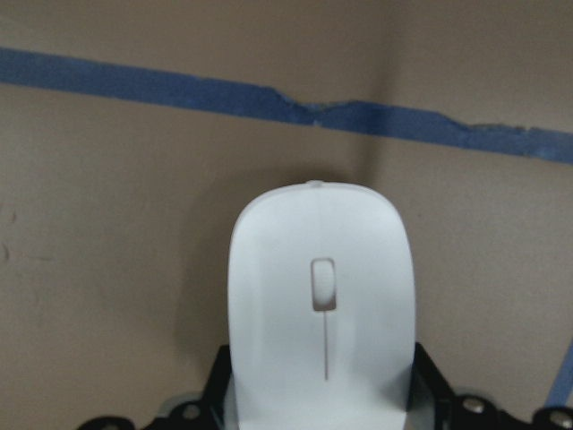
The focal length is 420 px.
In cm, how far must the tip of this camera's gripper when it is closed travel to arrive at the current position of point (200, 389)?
4.7

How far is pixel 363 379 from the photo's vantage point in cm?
13.0

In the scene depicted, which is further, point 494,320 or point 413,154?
point 494,320

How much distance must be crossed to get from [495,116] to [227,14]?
0.294 ft

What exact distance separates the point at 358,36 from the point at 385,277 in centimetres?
7.3

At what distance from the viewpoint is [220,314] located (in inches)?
5.98

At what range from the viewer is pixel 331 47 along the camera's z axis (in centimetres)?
12.5

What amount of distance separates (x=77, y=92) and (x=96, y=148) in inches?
0.67

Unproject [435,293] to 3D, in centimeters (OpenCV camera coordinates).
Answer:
(5.4, 2.8, 15.3)

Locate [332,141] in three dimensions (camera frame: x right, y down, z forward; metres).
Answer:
(0.015, -0.024, 0.134)

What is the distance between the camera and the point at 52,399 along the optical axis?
0.160 metres

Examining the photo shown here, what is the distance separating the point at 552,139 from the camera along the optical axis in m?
0.137

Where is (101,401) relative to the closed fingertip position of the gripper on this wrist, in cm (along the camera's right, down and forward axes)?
(-8.5, 1.4, 0.1)

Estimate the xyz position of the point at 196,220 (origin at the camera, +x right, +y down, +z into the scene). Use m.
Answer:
(-0.031, 0.001, 0.140)

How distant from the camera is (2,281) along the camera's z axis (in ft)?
0.468

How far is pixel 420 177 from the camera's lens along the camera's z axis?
0.456 feet

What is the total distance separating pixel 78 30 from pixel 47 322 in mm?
100

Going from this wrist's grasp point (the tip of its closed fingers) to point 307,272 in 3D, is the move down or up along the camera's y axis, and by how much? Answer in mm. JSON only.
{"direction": "up", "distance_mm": 41}

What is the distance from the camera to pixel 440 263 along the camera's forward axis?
0.489 feet

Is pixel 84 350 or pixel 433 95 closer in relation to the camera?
pixel 433 95

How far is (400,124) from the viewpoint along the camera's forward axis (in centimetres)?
13.3

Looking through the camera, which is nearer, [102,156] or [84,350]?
[102,156]

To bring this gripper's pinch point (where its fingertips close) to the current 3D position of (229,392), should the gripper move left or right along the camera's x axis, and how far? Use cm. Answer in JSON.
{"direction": "left", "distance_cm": 3.0}

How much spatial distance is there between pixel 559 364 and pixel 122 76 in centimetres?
19.2

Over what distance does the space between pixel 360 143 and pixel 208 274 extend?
0.069 metres
